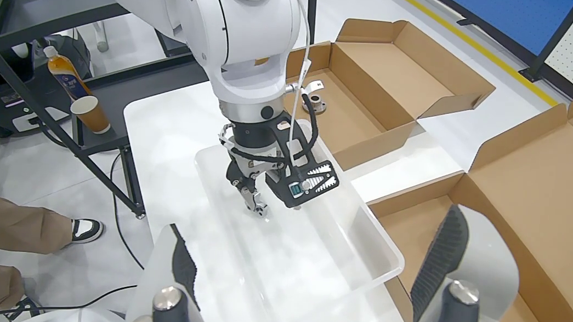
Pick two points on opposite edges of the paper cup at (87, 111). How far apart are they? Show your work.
Physical size ≈ 11.2 cm
Edges: (80, 98), (99, 133)
Apparent size = sqrt((99 - 80)^2 + (133 - 98)^2) = 40 px
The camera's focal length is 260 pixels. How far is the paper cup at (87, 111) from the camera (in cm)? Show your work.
Depth = focal length * physical size / apparent size = 260 * 11.2 / 40 = 72.8 cm
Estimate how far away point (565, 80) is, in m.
1.54
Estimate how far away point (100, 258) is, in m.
0.96
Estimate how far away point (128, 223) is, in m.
1.04
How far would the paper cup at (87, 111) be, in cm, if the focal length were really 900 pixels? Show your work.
Depth = focal length * physical size / apparent size = 900 * 11.2 / 40 = 252.0 cm
